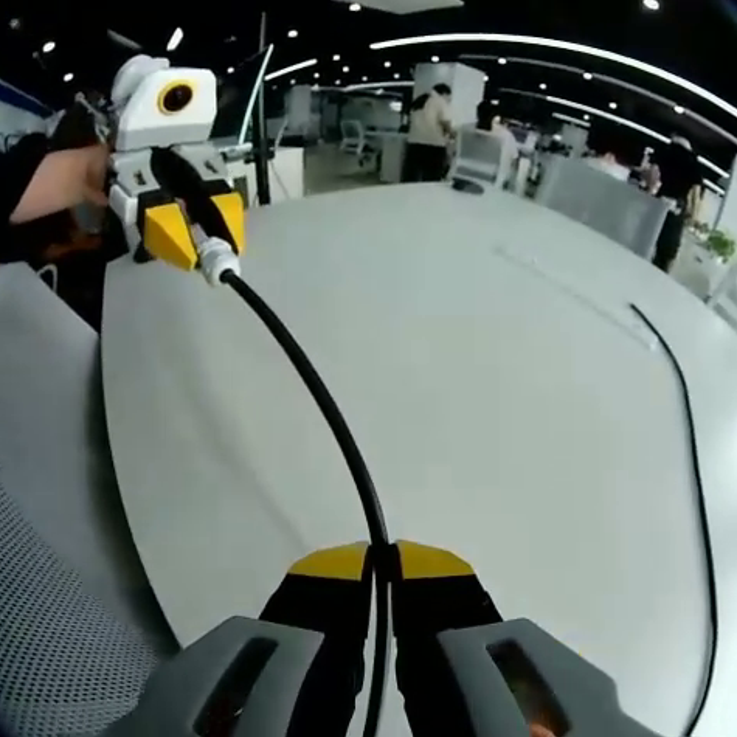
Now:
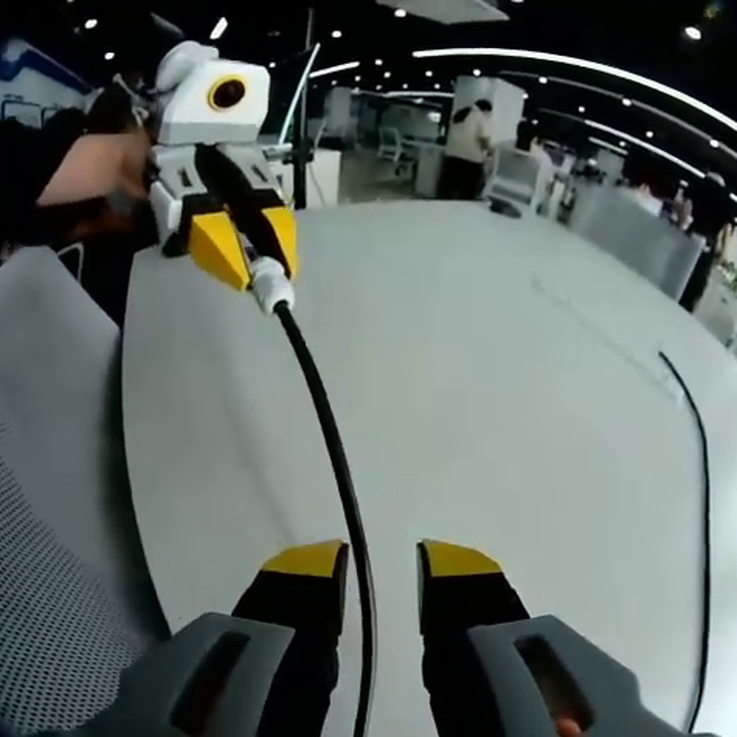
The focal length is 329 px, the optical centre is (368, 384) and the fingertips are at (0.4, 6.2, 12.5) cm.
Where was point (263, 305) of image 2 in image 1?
[210, 277]
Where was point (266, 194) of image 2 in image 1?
[216, 185]
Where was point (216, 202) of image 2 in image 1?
[169, 196]
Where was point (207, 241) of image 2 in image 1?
[158, 229]
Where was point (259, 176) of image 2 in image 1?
[211, 169]
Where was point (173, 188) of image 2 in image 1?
[129, 188]
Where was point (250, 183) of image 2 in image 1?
[202, 177]
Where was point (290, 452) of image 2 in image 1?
[269, 435]
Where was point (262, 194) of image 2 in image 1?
[214, 185]
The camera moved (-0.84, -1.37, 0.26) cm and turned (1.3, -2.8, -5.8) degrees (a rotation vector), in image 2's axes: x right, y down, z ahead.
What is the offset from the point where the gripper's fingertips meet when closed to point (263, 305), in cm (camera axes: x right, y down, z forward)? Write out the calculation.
In image 1: (210, 277)
Lens distortion: too large to triangulate
Depth by eye ≈ 14.6 cm
Right of the camera ≈ -4.9 cm
Down from the camera ≈ -3.7 cm
Offset = (right, down, depth) - fingertips = (-4.9, -3.7, 14.6) - (0.4, 6.2, 12.5) = (-5.3, -9.9, 2.1) cm
Between the fingers? no
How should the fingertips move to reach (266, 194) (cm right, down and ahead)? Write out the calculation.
In image 1: (216, 185)
Lens distortion: too large to triangulate
Depth by eye ≈ 17.2 cm
Right of the camera ≈ -6.3 cm
Down from the camera ≈ -11.7 cm
Offset = (right, down, depth) - fingertips = (-6.3, -11.7, 17.2) - (0.4, 6.2, 12.5) = (-6.7, -17.9, 4.7) cm
Between the fingers? no
